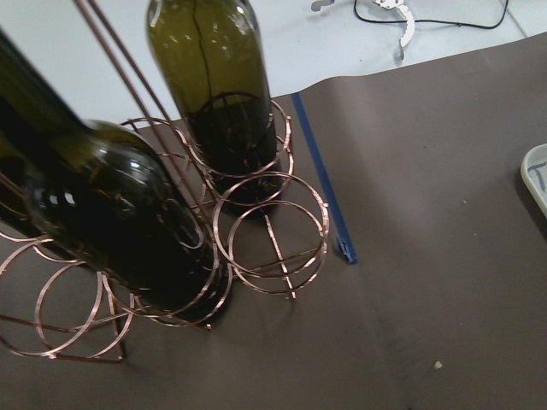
Let me know the depth of the spot at (408,164). (Unit: metres) Leave out the unit.
0.439
Find the depth of the spot at (444,350). (Unit: metres) Leave out the unit.
0.362
What depth would a depth sensor at the camera report for the spot at (78,280) (metres)? Leave out the unit.
0.413
How far from the camera would you say the spot at (476,326) is (metres)? Leave out the unit.
0.368
Depth ordering question: the spot at (485,108) in front of the spot at (285,298) relative to the camera?
no
